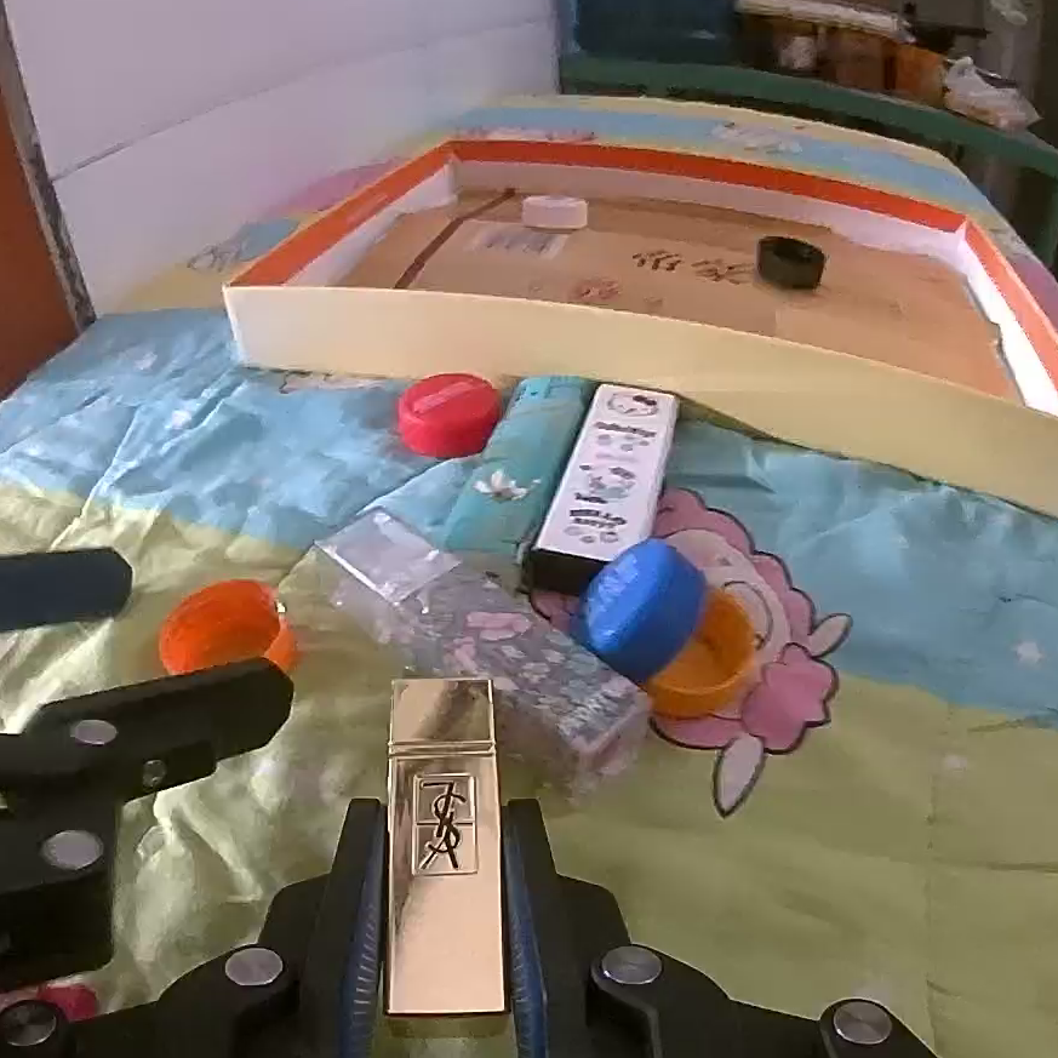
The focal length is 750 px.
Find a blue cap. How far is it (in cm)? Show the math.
Pixel: (641, 610)
Opposite edges: (601, 659), (684, 556)
Apparent span = √((684 - 601)² + (659 - 556)²) = 132 px
True span ≈ 2.6 cm
Distance from the camera = focal length × true span / apparent span = 750 × 2.6 / 132 = 14.8 cm
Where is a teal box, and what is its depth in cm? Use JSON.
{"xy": [493, 522], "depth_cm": 17.6}
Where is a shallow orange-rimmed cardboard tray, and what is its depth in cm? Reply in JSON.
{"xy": [1031, 445], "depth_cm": 16.5}
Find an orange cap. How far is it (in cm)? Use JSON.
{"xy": [230, 621], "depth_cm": 16.7}
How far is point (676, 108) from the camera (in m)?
0.595
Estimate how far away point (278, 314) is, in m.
0.236
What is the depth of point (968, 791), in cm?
12.6
